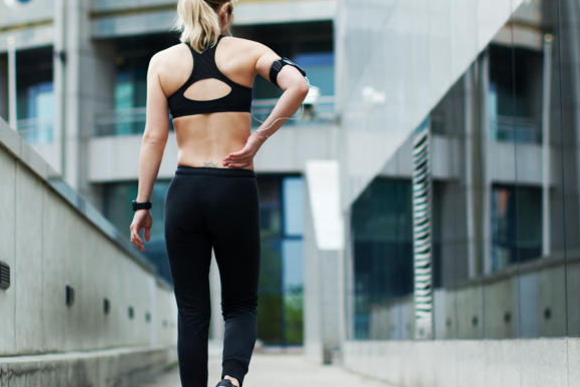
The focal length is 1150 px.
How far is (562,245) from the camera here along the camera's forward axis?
22.8ft

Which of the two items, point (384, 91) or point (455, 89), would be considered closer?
point (455, 89)

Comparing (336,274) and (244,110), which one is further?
(336,274)

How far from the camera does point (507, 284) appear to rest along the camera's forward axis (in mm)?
8265

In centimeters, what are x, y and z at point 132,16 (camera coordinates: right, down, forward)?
(-523, -589, 3858)

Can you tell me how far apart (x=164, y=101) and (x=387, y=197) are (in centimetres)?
998

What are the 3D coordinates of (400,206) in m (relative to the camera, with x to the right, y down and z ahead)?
(1.29, 0.15, 13.50)

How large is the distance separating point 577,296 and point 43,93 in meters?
37.1

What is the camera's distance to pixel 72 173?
37913 millimetres

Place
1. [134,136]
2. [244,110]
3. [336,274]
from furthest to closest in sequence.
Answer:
[134,136], [336,274], [244,110]

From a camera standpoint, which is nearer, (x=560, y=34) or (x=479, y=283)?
(x=560, y=34)

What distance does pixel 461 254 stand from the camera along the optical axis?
9.92 metres

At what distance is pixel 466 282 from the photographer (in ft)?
31.7

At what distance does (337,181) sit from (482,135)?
69.5 feet

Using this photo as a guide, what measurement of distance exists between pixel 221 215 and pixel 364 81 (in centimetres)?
1323

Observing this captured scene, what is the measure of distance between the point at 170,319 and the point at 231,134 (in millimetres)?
21584

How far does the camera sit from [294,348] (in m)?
40.9

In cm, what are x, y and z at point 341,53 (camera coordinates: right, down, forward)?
(104, -283, 2332)

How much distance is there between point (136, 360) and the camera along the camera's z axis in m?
13.0

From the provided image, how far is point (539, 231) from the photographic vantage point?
754 cm

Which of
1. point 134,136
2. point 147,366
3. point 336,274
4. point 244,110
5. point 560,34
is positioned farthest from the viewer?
point 134,136

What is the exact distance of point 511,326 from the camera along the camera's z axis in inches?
317

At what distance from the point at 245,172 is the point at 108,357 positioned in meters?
5.51
